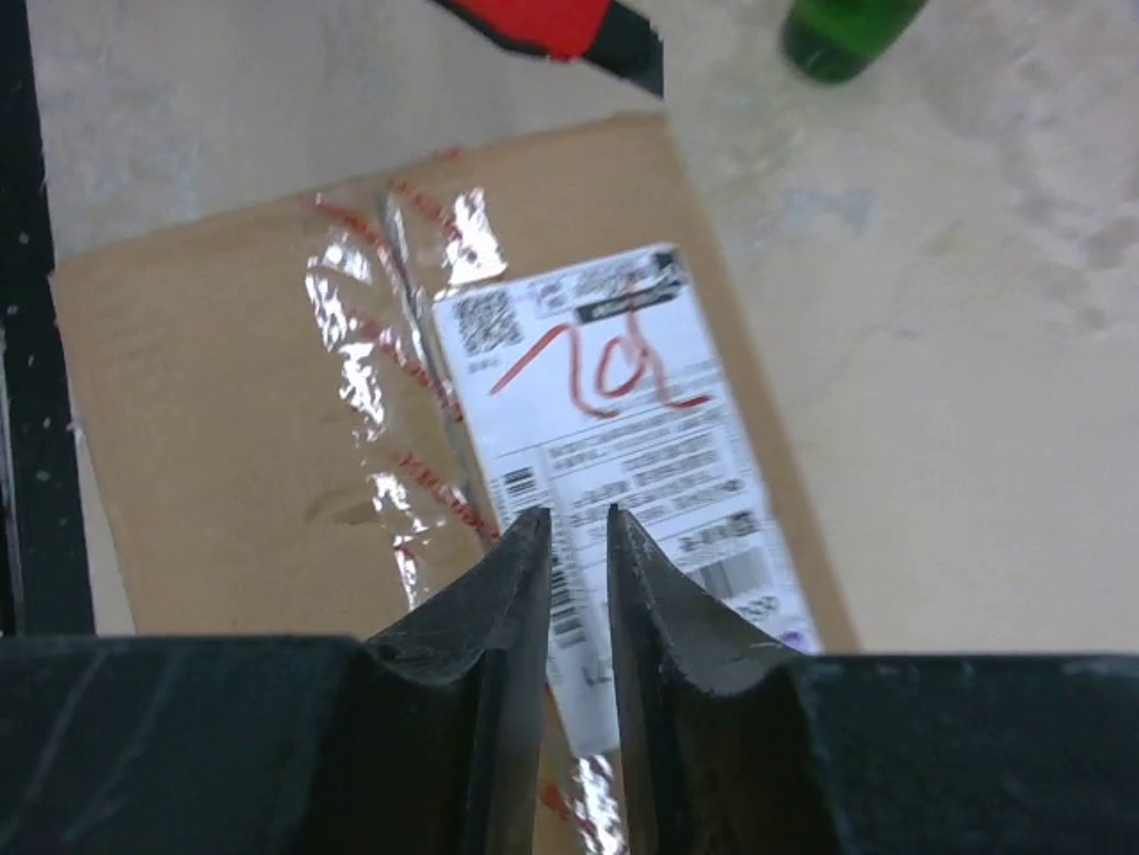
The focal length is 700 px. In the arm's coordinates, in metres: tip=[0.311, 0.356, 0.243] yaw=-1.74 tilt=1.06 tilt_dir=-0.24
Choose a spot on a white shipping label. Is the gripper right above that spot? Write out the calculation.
White shipping label: pixel (588, 373)
Going straight down, the gripper lands at: (559, 531)
Gap right in the picture: about 0.008 m
Gap up in the picture: about 0.045 m
Picture right, in the arm's axes = (cos(yaw), sin(yaw)) = (cos(-1.74), sin(-1.74)) = (-0.168, -0.986)
Picture up, in the arm's axes = (-sin(yaw), cos(yaw)) = (0.986, -0.168)
Move = gap right * picture right + gap up * picture up = 0.008 * (-0.168, -0.986) + 0.045 * (0.986, -0.168) = (0.043, -0.015) m
Goal = tip + move = (0.311, 0.356) + (0.043, -0.015) = (0.354, 0.341) m
Distance to move = sqrt(0.043^2 + (-0.015)^2) = 0.046 m
Lined up (within 0.02 m)? 0.046 >= 0.02, so no
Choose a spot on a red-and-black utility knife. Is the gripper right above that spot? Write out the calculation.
Red-and-black utility knife: pixel (602, 34)
Going straight down, the gripper lands at: (559, 531)
Gap right in the picture: about 0.013 m
Gap up in the picture: about 0.157 m
Picture right, in the arm's axes = (cos(yaw), sin(yaw)) = (cos(-1.74), sin(-1.74)) = (-0.168, -0.986)
Picture up, in the arm's axes = (-sin(yaw), cos(yaw)) = (0.986, -0.168)
Move = gap right * picture right + gap up * picture up = 0.013 * (-0.168, -0.986) + 0.157 * (0.986, -0.168) = (0.153, -0.039) m
Goal = tip + move = (0.311, 0.356) + (0.153, -0.039) = (0.464, 0.317) m
Distance to move = sqrt(0.153^2 + (-0.039)^2) = 0.158 m
Lined up (within 0.02 m)? 0.158 >= 0.02, so no
